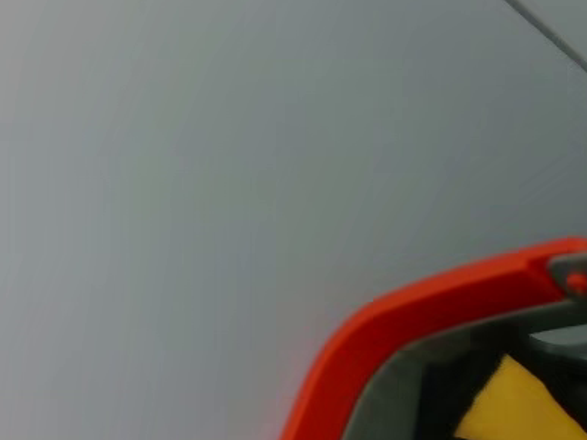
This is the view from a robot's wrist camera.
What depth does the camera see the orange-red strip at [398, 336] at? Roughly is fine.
Approximately 38 cm
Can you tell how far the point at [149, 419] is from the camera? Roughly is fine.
Approximately 35 cm
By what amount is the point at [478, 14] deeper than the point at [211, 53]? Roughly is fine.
Approximately 7 cm
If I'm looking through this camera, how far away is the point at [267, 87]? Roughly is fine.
Approximately 38 cm
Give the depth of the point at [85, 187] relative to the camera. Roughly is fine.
Approximately 34 cm
